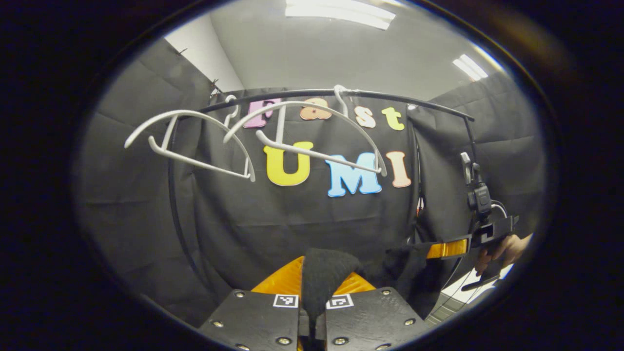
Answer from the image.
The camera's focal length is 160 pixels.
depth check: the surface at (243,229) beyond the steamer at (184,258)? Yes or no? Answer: I can't see the steamer here.
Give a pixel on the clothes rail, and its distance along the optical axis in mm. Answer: (312,92), 290 mm
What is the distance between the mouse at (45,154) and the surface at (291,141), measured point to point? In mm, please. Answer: This photo doesn't show any mouse.
